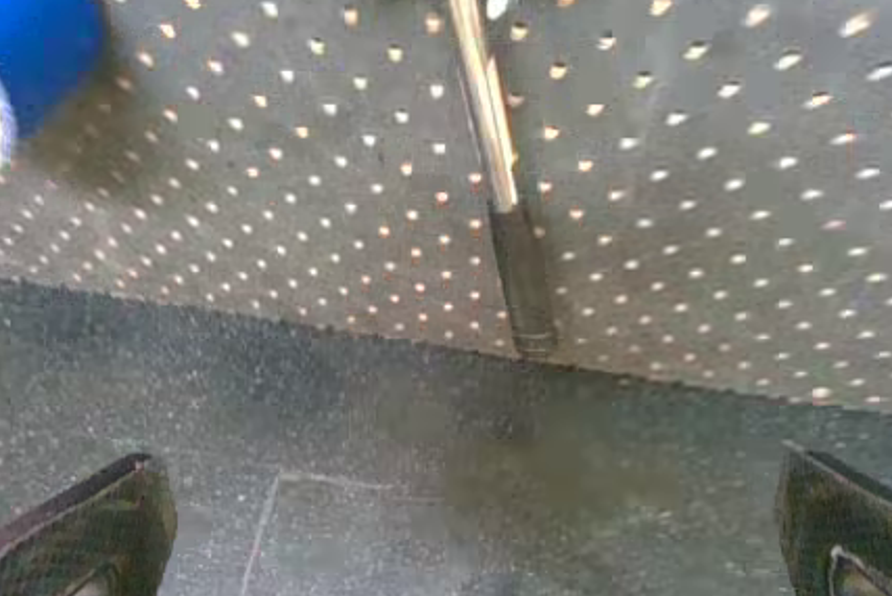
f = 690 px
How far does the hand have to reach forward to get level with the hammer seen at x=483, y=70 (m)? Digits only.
0.135
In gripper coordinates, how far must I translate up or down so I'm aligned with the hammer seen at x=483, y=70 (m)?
up 0.025
